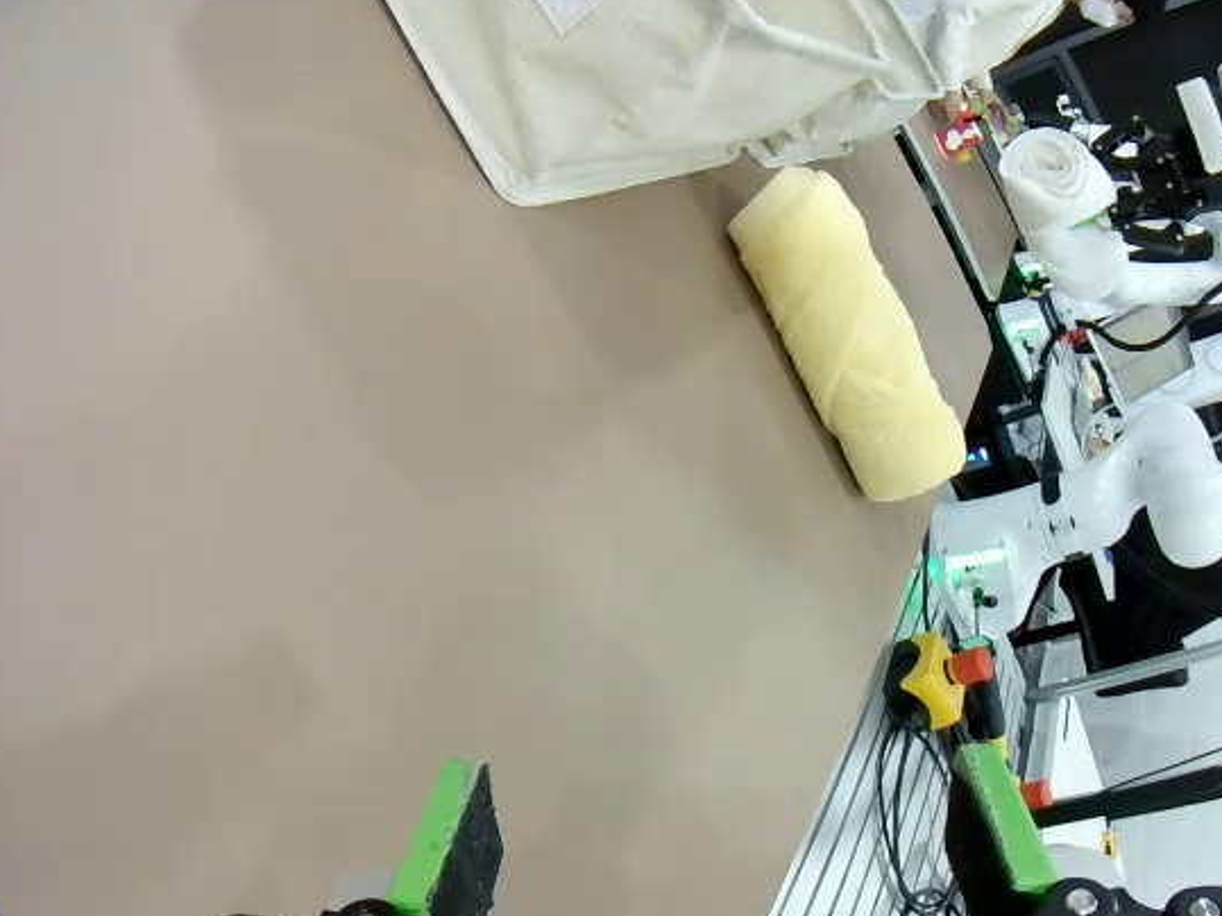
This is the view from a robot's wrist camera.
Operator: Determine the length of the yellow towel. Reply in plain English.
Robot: About 21.8 cm, I think.
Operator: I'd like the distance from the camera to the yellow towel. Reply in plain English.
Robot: Depth: 48.9 cm.
